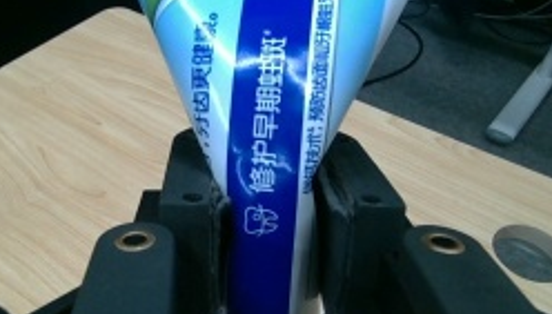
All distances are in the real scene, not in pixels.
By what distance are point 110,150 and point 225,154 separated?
384 mm

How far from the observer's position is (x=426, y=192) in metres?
0.411

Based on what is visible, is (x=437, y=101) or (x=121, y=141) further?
(x=437, y=101)

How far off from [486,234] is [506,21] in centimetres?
163.8

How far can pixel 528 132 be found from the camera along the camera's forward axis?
140.2cm

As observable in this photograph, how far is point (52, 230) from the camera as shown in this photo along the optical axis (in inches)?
14.67

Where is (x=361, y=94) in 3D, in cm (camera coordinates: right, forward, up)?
(25.4, 150.0, 18.9)

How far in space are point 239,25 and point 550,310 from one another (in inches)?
13.58

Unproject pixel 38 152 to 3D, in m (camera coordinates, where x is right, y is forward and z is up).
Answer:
(-0.223, 0.432, 0.004)

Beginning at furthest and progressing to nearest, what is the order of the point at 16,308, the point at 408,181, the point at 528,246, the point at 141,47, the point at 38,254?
the point at 141,47
the point at 408,181
the point at 528,246
the point at 38,254
the point at 16,308

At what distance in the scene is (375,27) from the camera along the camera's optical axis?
0.081 m

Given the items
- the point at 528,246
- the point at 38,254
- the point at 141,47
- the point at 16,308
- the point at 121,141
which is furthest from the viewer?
the point at 141,47

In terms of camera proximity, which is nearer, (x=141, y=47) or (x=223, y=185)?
(x=223, y=185)

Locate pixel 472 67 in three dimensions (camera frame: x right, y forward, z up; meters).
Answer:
(0.617, 1.603, 0.283)

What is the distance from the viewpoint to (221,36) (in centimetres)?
8.0

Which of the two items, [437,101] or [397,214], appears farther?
[437,101]

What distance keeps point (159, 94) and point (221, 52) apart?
17.01 inches

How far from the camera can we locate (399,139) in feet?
1.490

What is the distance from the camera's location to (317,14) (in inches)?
3.10

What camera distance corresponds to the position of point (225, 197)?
8.3 cm

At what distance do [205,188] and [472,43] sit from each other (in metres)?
1.790

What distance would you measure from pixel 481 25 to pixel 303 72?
189.4 centimetres

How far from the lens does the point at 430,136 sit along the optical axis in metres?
0.458
